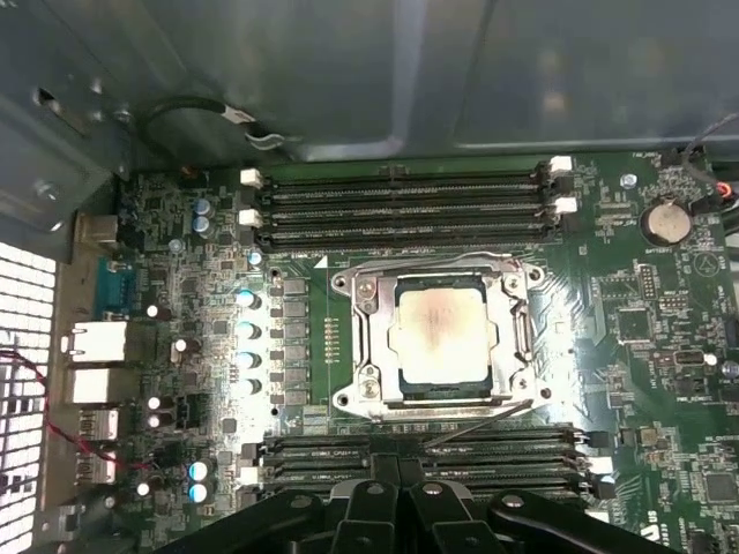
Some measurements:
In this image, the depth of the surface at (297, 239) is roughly 0.227 metres.
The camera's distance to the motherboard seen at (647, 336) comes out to 0.218 metres.
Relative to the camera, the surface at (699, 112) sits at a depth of 0.203 metres.
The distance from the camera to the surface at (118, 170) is 0.193 metres.
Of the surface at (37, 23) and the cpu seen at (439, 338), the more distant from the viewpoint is the cpu seen at (439, 338).
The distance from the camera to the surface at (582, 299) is 0.222 metres.
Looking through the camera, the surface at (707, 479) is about 0.205 metres away.
